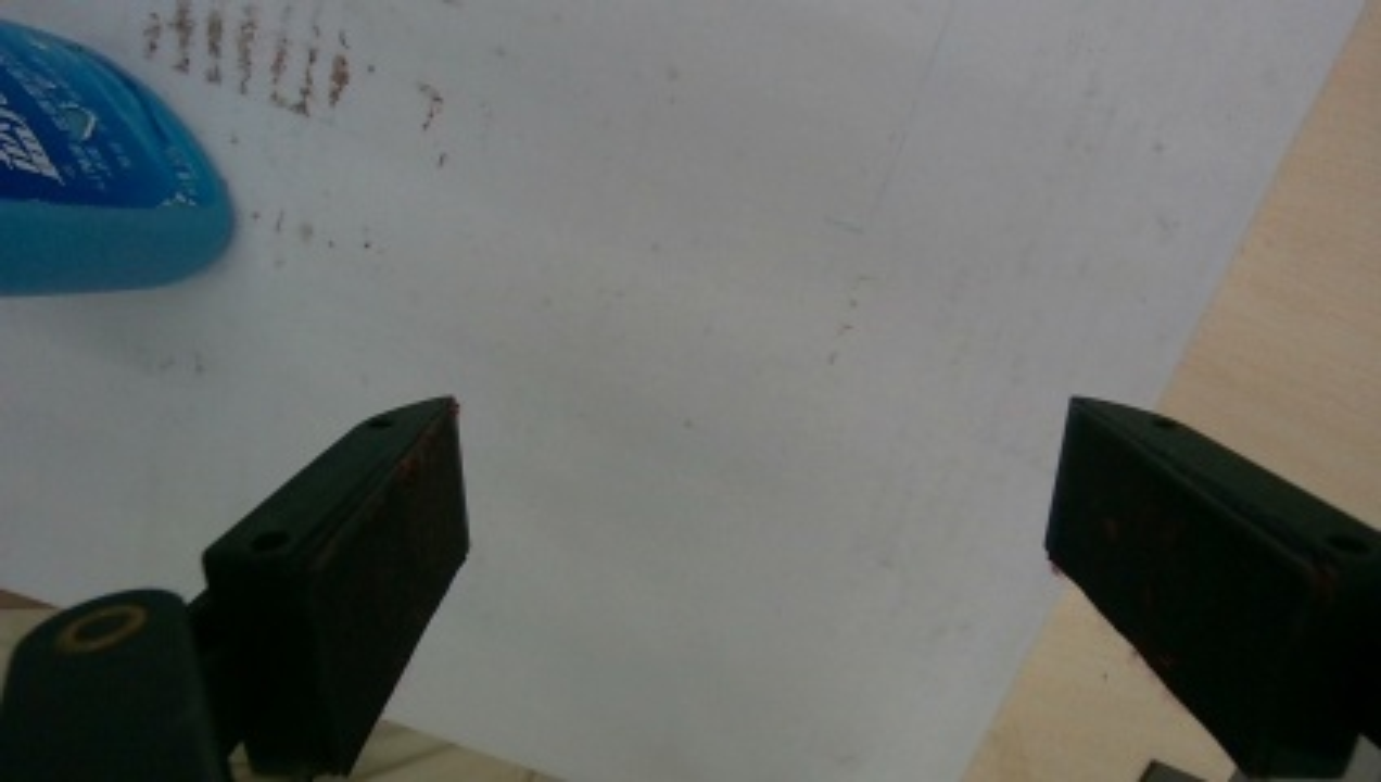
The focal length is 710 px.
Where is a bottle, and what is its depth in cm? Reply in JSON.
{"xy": [102, 174], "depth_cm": 20.7}
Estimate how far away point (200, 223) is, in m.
0.239
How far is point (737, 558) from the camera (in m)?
0.273
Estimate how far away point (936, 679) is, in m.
0.281
